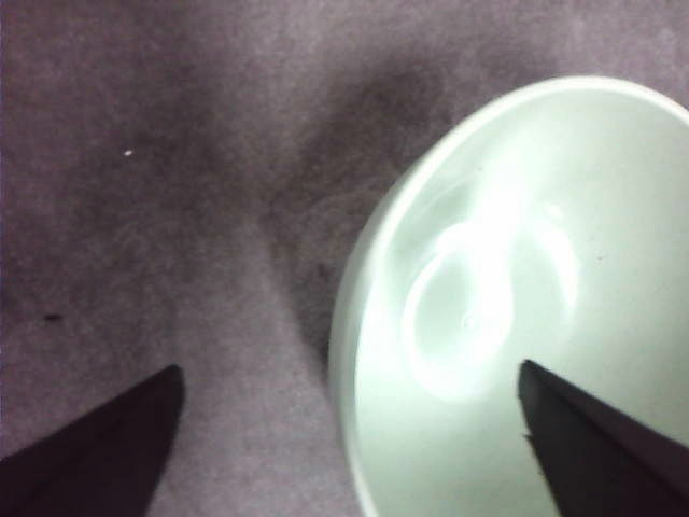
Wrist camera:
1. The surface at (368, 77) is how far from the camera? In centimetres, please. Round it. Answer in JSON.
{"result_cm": 16}
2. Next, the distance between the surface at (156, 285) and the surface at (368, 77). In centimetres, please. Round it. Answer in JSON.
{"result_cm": 9}
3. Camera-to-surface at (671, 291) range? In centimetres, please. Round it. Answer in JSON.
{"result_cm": 16}
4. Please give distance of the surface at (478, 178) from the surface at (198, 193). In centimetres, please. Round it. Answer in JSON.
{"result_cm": 8}
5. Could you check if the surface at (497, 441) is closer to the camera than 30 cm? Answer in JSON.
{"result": true}
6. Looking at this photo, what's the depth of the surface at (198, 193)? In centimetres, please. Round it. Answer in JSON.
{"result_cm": 14}
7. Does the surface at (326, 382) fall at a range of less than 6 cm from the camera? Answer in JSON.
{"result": false}
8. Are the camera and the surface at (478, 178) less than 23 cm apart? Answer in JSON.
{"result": true}
